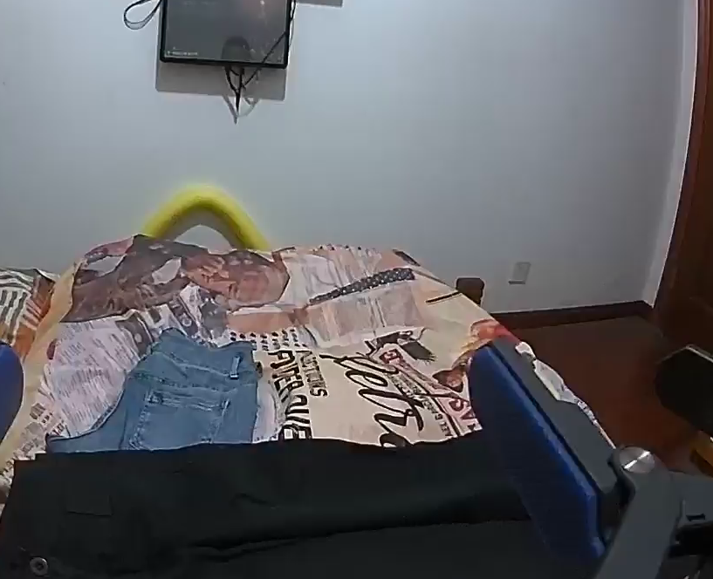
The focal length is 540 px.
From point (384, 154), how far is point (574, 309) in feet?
4.030

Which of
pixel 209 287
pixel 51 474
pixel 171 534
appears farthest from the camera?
pixel 209 287

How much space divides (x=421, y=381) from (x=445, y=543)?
13.38 inches

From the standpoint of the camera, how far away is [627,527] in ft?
0.226

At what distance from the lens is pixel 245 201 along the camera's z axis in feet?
5.709

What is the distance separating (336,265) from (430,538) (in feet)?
2.149

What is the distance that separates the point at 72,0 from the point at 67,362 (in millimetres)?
1254

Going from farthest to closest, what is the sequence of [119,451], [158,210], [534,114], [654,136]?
[654,136] > [534,114] > [158,210] > [119,451]

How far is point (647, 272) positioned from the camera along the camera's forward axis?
96.41 inches

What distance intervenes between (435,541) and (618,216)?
2.177m

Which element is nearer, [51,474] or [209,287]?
[51,474]

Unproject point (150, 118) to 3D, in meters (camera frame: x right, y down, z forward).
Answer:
(-0.645, -0.537, 1.541)

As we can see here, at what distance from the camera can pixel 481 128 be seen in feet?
6.166

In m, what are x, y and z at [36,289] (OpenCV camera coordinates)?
(-0.687, 0.020, 1.019)

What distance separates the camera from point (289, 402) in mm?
692

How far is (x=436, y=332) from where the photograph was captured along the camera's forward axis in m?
0.916

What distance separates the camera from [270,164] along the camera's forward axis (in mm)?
1714

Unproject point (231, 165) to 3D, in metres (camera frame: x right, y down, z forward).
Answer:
(-0.403, -0.403, 1.677)

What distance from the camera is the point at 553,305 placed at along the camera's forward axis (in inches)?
91.66

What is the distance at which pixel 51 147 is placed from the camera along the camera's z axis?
1479mm

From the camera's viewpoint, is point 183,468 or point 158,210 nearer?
point 183,468

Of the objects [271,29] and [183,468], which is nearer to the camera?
[183,468]

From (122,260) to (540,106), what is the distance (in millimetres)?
1650
